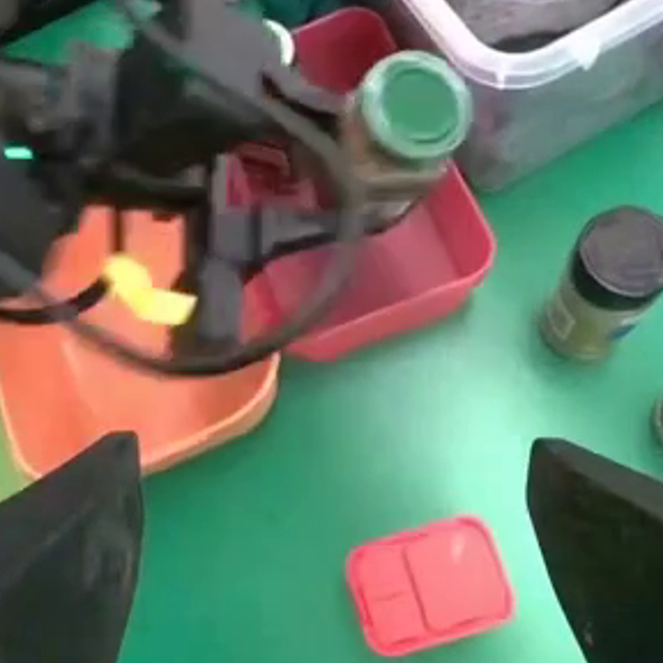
How wide does the pink box measure? Answer in inches. Round it. Number only. -> 2
The pink box — how long is it? Answer in inches. Round it. Number only. -> 3
I'm trying to figure out if the pink box or the magenta tray is closer to the camera. Which? -> pink box
